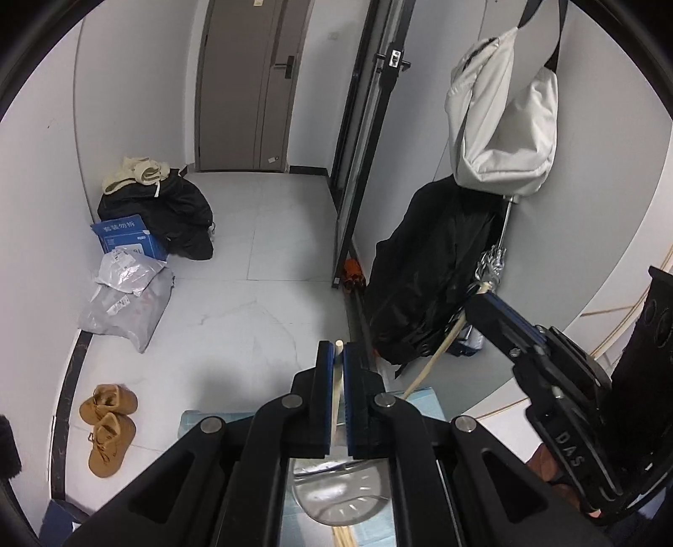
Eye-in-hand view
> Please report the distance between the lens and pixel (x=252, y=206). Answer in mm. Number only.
1658
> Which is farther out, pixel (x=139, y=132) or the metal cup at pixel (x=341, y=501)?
pixel (x=139, y=132)
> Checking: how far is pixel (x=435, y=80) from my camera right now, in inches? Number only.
20.9
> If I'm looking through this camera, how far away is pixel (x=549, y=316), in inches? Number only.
12.6
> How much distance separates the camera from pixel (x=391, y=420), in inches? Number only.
2.7
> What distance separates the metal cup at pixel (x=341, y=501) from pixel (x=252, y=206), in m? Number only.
1.743
